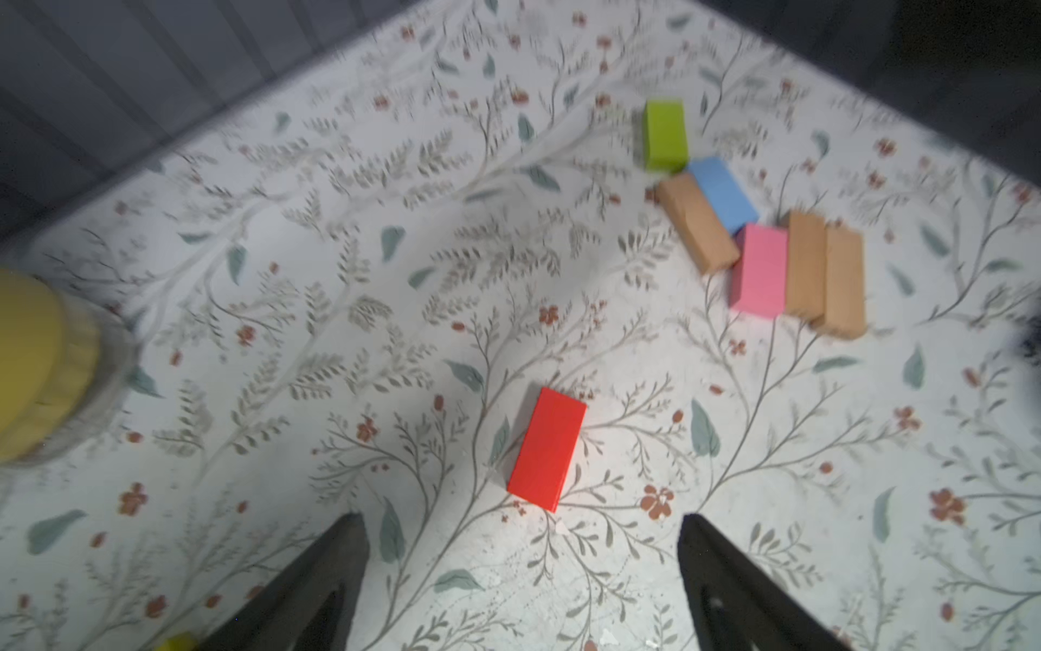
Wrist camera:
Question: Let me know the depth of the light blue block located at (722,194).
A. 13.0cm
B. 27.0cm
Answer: B

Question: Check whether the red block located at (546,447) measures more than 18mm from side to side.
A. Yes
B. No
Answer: A

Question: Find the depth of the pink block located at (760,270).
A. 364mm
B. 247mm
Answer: B

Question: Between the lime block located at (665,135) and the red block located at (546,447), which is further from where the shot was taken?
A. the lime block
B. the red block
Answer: A

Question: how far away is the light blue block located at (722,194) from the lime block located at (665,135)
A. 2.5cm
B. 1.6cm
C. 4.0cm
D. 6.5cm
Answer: D

